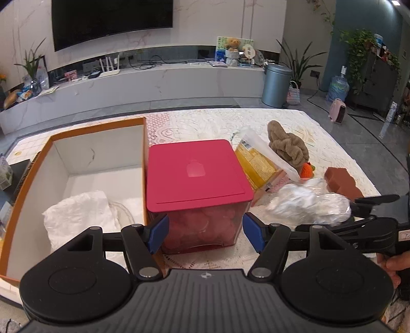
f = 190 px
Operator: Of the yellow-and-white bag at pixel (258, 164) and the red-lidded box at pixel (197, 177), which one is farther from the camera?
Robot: the yellow-and-white bag
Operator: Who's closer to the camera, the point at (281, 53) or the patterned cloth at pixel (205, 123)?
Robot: the patterned cloth at pixel (205, 123)
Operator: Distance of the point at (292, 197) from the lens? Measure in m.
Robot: 0.217 metres
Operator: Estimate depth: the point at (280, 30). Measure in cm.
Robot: 153.7 centimetres
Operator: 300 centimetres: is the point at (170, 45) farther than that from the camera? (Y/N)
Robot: N
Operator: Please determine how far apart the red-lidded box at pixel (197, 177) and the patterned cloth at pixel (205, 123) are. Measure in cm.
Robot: 36.6 centimetres
